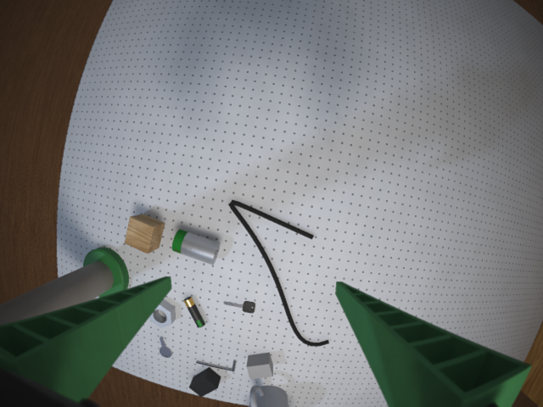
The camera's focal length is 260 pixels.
[request] What depth would a depth sensor at the camera report for the nut at x=162, y=319 (metres)? Number only.
[reply] 0.364
[request] Report the point-to-point distance between the block at x=144, y=233 and the nut at x=162, y=319. Answer in metres. Number only.
[reply] 0.152
[request] Give me the range from the camera to the battery at x=195, y=247. Answer in metres. Number only.
[reply] 0.331
[request] Estimate the distance that separates the battery at x=195, y=247 and the hex key at x=218, y=366. Answer in metres. Number only.
[reply] 0.223
[request] Looking at this photo, is the block at x=144, y=233 farther from the camera than the hex key at x=218, y=366? Return a boolean.
[reply] False
[request] What depth does the camera see the spot at x=285, y=325 at (metres)? Number only.
[reply] 0.370
[request] What distance is there between the spot at x=41, y=270 and the spot at x=327, y=153 (metres)? Number only.
[reply] 2.084
